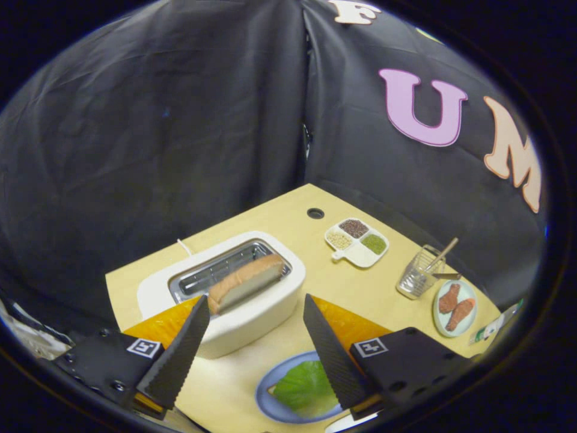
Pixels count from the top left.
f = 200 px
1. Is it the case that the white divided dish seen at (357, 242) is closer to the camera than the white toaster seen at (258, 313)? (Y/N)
N
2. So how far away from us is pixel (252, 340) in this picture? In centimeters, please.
25.8 cm
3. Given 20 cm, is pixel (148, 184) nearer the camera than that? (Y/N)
N
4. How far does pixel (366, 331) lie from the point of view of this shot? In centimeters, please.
8.4 cm
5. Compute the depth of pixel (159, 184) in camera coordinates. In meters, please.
0.455 m
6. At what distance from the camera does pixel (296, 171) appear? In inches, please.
32.1 in
